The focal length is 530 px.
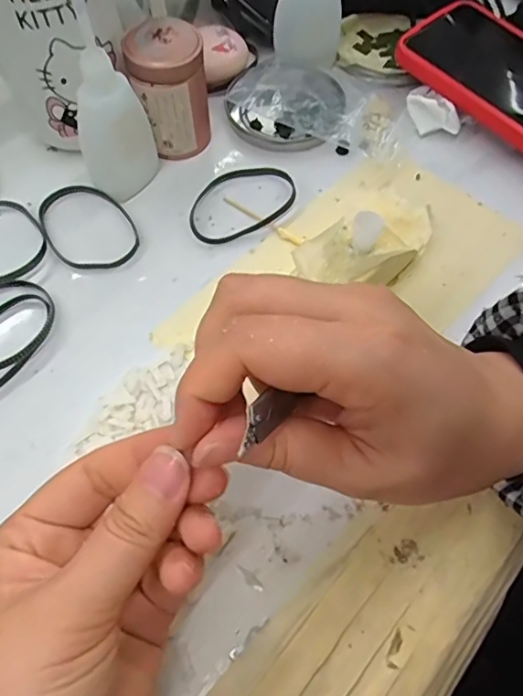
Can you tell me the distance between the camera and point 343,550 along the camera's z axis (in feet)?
0.75

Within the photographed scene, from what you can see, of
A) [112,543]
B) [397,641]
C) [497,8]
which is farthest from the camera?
[497,8]

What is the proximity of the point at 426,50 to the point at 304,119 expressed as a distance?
0.890 ft

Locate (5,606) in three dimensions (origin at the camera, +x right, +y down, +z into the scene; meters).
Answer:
(-0.075, 0.076, 0.157)

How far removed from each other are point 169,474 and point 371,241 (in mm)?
156

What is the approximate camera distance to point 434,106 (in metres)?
0.34

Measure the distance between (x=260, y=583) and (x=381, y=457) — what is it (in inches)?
3.66

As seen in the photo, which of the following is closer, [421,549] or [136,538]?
[136,538]

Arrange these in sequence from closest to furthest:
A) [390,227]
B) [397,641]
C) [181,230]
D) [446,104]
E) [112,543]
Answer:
[112,543]
[397,641]
[390,227]
[181,230]
[446,104]

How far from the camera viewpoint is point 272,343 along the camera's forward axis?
14.8cm

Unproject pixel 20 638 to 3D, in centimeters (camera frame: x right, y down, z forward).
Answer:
(-6.5, 7.9, 14.4)

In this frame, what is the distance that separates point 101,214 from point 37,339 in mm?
88

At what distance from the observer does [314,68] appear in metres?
0.37

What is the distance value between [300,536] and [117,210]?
0.21 metres

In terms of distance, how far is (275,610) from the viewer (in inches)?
8.59

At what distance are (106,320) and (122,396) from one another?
49 mm

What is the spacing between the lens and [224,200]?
12.77 inches

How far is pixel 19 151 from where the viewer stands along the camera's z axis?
343 millimetres

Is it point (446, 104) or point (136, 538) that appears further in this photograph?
point (446, 104)

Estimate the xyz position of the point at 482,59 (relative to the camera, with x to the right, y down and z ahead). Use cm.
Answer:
(21.0, -27.4, 50.5)

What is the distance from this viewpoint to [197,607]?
217 mm

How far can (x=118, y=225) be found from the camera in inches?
12.31

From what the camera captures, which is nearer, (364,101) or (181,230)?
(181,230)
